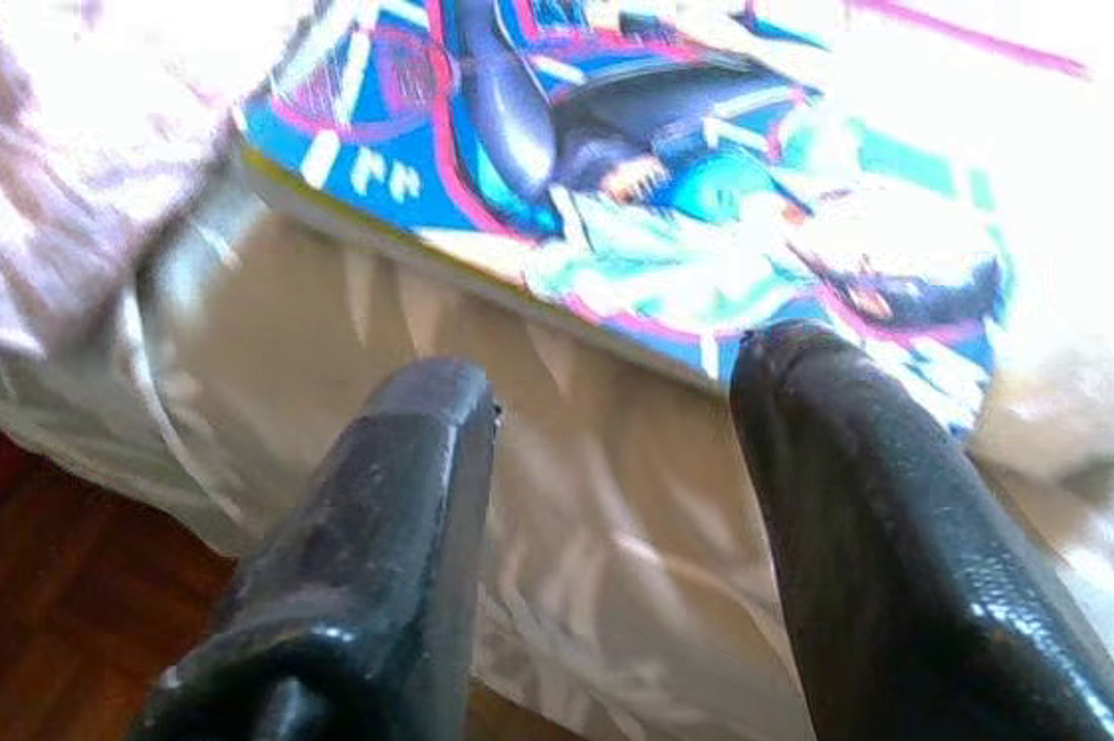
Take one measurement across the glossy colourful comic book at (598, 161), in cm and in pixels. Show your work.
True size ≈ 20.7 cm
Opposite edges: (259, 98), (1002, 236)
Size in pixels = √((1002 - 259)² + (236 - 98)²) = 756 px
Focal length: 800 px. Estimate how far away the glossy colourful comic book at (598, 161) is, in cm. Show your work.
Distance = focal length · true size / size in pixels = 800 · 20.7 / 756 = 21.9 cm
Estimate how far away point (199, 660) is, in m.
0.062
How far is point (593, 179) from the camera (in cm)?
21.4
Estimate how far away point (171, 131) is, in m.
0.226
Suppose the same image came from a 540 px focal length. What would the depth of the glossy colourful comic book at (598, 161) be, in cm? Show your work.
Distance = focal length · true size / size in pixels = 540 · 20.7 / 756 = 14.8 cm
